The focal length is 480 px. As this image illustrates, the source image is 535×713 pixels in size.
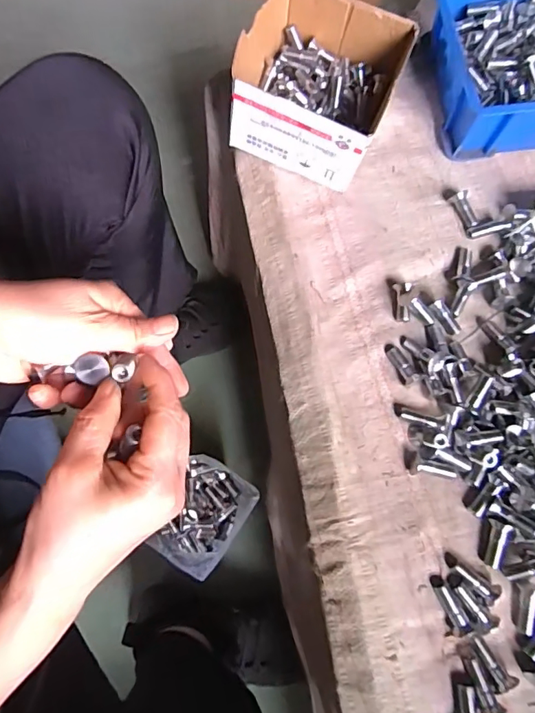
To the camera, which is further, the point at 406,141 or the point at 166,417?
the point at 406,141

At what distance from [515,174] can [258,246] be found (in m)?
0.280

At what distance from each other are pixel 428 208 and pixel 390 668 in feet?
1.308

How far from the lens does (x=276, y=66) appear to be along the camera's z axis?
1.573 ft

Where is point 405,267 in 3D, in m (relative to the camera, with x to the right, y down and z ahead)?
(0.131, -0.087, 0.467)

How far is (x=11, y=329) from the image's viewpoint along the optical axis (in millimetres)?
246

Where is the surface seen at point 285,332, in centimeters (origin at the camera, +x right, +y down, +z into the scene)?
(1.5, -2.3, 44.1)

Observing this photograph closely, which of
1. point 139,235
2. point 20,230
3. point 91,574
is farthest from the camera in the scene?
point 139,235

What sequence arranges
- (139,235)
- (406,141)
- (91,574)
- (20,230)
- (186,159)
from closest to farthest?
1. (91,574)
2. (20,230)
3. (139,235)
4. (406,141)
5. (186,159)

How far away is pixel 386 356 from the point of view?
43.5cm

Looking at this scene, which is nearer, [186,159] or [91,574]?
[91,574]

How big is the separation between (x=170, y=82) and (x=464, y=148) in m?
0.619

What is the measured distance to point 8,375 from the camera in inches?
10.56

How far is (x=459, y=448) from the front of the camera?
16.41 inches

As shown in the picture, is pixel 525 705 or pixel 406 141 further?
pixel 406 141

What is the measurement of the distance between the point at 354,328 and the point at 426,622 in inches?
9.34

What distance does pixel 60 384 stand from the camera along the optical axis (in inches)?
10.90

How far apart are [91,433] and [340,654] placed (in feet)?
0.932

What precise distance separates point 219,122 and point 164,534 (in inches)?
19.83

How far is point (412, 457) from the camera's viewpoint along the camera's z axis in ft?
1.352

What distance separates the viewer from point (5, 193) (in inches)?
13.80

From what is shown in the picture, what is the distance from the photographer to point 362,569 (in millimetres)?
388

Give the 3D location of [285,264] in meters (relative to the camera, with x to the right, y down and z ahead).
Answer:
(0.016, -0.088, 0.453)
